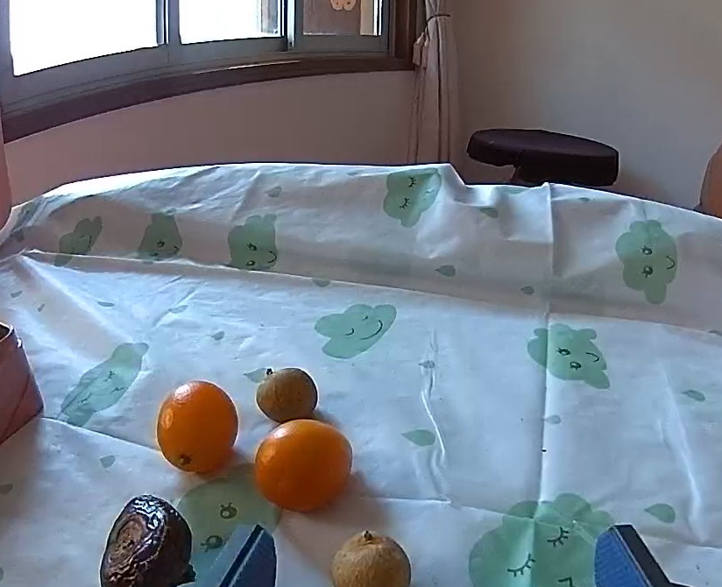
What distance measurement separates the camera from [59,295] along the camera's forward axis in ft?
1.25

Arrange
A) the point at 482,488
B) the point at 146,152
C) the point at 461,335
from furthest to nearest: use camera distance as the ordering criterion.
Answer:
the point at 146,152 > the point at 461,335 > the point at 482,488

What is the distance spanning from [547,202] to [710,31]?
214.6 cm

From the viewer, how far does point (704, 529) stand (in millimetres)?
164

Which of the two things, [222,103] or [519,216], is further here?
[222,103]

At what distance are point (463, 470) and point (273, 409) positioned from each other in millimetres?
87

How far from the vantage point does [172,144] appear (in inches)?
56.75

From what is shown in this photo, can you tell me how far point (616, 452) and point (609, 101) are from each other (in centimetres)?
231.8

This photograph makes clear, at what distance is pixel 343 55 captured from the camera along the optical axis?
195.1 centimetres

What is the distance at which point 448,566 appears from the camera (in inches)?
6.34

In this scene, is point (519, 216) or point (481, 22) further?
point (481, 22)

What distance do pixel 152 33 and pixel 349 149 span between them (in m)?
0.93

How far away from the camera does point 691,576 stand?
14.6 cm

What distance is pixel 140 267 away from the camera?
414mm

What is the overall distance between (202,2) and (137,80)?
0.38 meters

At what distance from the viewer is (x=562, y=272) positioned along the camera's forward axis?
0.34 m

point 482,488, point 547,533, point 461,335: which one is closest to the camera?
point 547,533

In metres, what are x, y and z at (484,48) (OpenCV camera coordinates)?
(0.535, -1.181, 2.320)

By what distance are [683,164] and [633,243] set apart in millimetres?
2117

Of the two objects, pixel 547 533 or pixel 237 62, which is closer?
pixel 547 533

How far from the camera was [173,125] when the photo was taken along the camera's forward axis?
4.668ft

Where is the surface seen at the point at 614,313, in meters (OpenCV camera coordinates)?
(0.163, 0.009, 0.321)

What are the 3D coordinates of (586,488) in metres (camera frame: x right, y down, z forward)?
(0.089, 0.076, 0.189)
